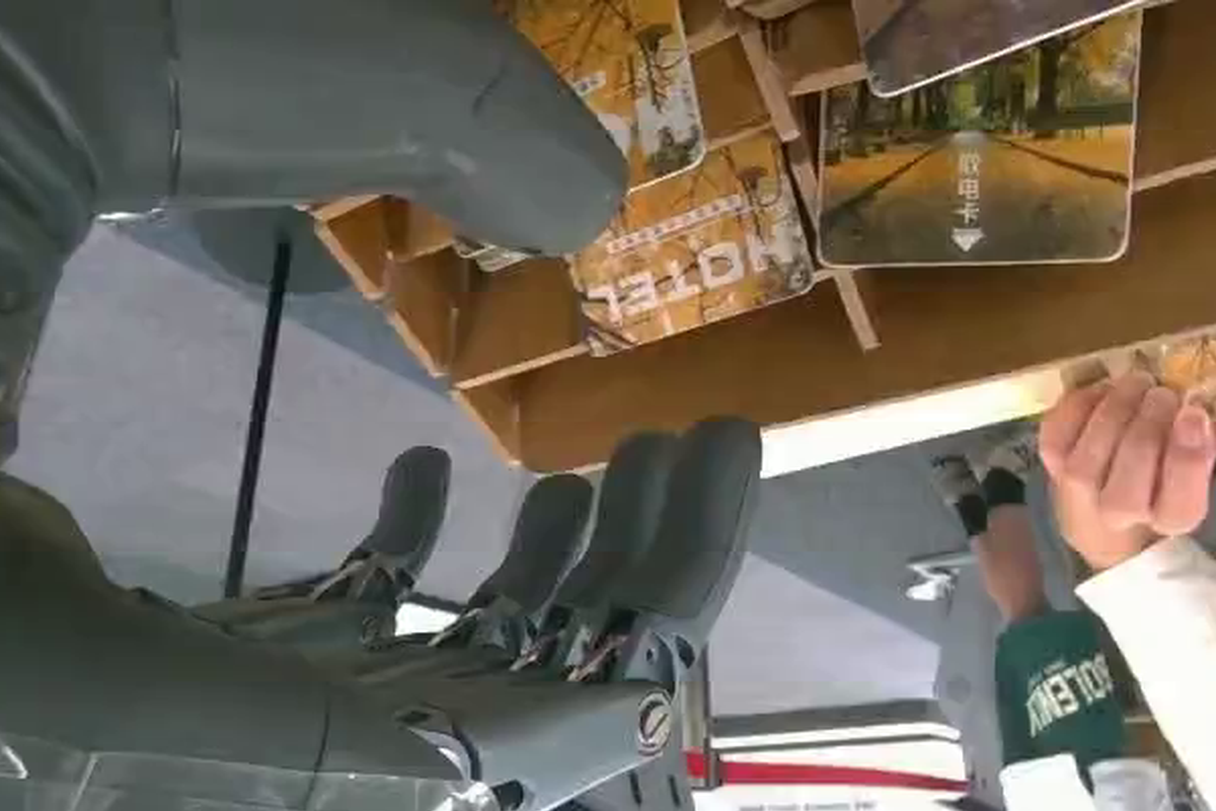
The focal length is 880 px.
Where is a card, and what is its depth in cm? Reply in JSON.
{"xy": [979, 163], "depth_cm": 16.0}
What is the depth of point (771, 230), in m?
0.18
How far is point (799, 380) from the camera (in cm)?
20.4
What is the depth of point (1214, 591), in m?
0.68
